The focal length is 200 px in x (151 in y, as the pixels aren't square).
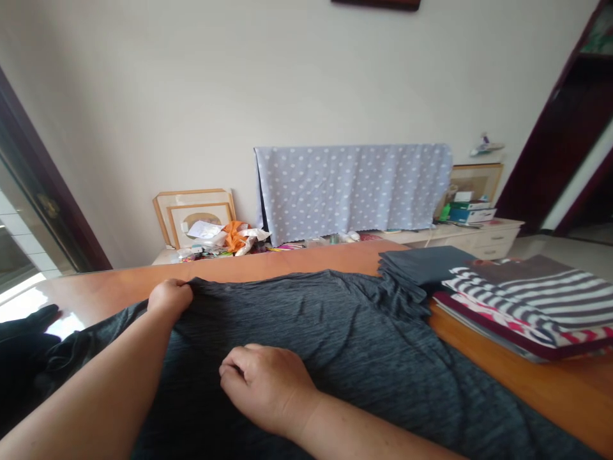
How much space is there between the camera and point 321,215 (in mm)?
1379

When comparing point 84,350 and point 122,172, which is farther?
point 122,172

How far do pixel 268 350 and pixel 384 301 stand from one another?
30.0 cm

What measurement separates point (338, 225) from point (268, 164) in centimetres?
69.9

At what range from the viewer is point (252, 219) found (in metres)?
1.323

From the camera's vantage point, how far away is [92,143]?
918mm

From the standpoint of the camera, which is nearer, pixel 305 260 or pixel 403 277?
pixel 403 277

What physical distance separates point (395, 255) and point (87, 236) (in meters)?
1.450

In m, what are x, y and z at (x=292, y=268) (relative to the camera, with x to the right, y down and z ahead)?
(-0.043, 0.152, 0.597)

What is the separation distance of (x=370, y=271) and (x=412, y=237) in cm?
116.6

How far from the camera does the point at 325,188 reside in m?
1.301

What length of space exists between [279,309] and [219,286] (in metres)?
0.163

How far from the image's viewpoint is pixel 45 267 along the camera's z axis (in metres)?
0.895

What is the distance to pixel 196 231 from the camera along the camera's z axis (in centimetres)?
122.0

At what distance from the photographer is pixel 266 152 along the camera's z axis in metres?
1.039

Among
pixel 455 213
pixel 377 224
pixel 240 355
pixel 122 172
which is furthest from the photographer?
pixel 455 213

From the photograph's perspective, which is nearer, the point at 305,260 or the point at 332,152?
the point at 305,260

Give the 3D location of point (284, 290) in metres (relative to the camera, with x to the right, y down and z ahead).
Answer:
(-0.054, 0.191, 0.474)

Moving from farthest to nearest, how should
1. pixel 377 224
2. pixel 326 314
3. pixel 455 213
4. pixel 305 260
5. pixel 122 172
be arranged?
pixel 455 213, pixel 377 224, pixel 122 172, pixel 305 260, pixel 326 314

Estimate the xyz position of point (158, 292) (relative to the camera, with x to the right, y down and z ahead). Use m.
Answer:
(-0.289, 0.163, 0.348)

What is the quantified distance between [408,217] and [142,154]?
1.854 metres

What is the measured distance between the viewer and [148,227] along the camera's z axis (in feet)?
3.877

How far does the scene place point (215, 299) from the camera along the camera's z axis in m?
0.421
